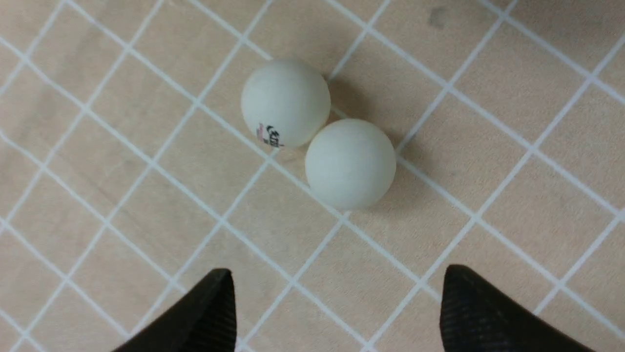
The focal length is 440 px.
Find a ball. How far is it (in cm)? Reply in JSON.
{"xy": [350, 155], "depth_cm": 17.9}
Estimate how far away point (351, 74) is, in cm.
21.5
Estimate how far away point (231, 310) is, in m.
0.115
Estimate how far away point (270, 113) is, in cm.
18.3
